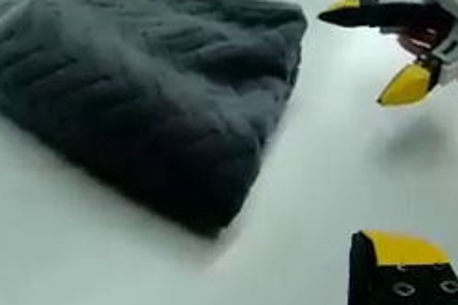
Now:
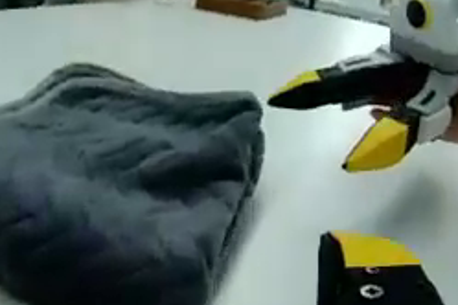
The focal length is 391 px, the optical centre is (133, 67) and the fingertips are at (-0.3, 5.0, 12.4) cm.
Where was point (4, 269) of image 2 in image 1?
[76, 127]
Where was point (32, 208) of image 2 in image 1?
[109, 72]
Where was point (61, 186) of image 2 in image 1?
[131, 57]
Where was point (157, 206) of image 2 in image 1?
[213, 89]
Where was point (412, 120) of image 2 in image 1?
[434, 68]
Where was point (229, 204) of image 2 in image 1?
[276, 97]
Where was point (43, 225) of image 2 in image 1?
[119, 87]
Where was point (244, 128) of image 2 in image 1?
[291, 36]
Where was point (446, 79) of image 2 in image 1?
out of view
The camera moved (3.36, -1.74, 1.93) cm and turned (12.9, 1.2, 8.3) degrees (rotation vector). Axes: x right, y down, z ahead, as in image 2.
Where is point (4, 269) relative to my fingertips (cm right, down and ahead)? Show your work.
In image 1: (76, 127)
Lens distortion: too large to triangulate
Depth by eye: about 15.8 cm
Right of the camera: about -6.0 cm
Down from the camera: about 9.4 cm
Offset = (right, down, depth) - fingertips = (-6.0, 9.4, 15.8) - (-0.3, 5.0, 12.4) = (-5.7, 4.4, 3.4) cm
Is that point where the fingertips would close? no
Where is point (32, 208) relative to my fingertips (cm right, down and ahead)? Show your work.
In image 1: (109, 72)
Lens distortion: too large to triangulate
Depth by eye: about 16.4 cm
Right of the camera: about -4.5 cm
Down from the camera: about 6.3 cm
Offset = (right, down, depth) - fingertips = (-4.5, 6.3, 16.4) - (-0.3, 5.0, 12.4) = (-4.2, 1.3, 4.0) cm
Is that point where the fingertips would close? no
